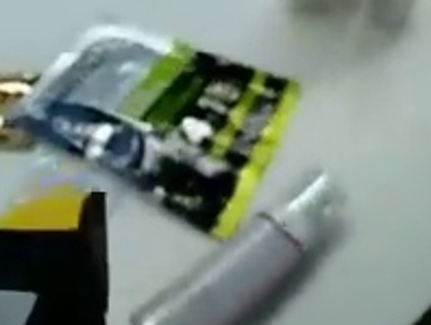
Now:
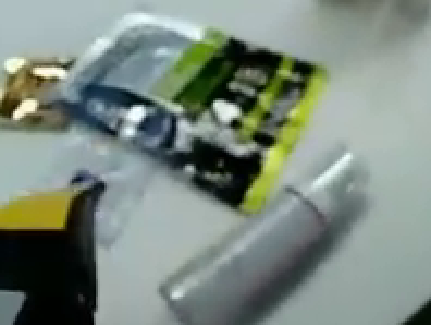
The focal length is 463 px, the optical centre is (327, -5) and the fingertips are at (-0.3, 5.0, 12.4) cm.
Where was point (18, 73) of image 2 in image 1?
out of view
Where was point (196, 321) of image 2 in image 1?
out of view
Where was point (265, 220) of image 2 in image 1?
[237, 247]
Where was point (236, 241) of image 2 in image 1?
[207, 269]
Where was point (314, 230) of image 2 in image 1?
[289, 257]
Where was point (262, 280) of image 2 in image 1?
[235, 310]
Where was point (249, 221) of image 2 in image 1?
[221, 248]
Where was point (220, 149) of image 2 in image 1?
[191, 169]
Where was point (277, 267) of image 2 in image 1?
[251, 296]
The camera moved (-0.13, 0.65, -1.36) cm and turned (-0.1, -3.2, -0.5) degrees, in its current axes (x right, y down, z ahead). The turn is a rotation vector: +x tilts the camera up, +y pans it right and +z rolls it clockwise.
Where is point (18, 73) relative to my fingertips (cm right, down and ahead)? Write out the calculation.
Same point in image 1: out of view, so can't triangulate
Depth by eye ≈ 26.8 cm
Right of the camera ≈ -21.7 cm
Down from the camera ≈ 5.4 cm
Offset = (right, down, depth) - fingertips = (-21.7, 5.4, 26.8) - (-0.3, 5.0, 12.4) = (-21.4, 0.4, 14.4) cm
Between the fingers? no
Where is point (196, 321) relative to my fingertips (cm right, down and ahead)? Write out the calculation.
Same point in image 1: out of view, so can't triangulate
Depth by eye ≈ 15.4 cm
Right of the camera ≈ -5.5 cm
Down from the camera ≈ 13.7 cm
Offset = (right, down, depth) - fingertips = (-5.5, 13.7, 15.4) - (-0.3, 5.0, 12.4) = (-5.2, 8.7, 3.0) cm
Between the fingers? no
